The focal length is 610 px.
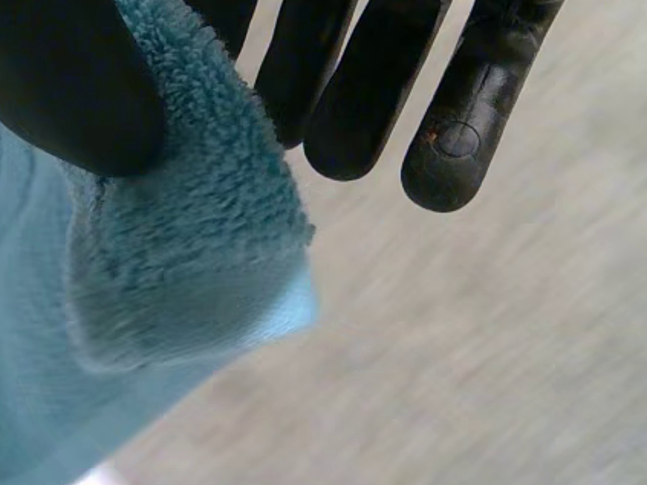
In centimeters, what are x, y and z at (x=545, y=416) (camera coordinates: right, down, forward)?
(21.3, 16.8, 62.6)

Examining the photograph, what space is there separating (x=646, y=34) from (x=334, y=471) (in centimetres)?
53.0

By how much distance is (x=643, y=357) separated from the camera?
62.8 centimetres

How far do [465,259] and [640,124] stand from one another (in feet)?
0.706

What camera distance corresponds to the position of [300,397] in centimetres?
61.4

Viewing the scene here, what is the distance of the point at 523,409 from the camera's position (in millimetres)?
625

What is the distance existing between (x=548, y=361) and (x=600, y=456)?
0.339 ft

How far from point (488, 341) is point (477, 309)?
0.033 meters

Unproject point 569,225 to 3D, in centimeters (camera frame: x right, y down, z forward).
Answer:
(23.9, -1.8, 61.8)

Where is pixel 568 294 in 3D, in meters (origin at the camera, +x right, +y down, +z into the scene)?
(0.237, 0.049, 0.621)

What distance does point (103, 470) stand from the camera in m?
0.605

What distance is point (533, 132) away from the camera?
0.612 m

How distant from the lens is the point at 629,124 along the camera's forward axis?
0.616m

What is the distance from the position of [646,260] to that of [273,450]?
1.344 ft

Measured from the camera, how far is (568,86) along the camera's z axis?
611 millimetres

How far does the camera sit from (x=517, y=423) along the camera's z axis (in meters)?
0.626

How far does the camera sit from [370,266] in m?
0.611

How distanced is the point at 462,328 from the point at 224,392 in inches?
9.63
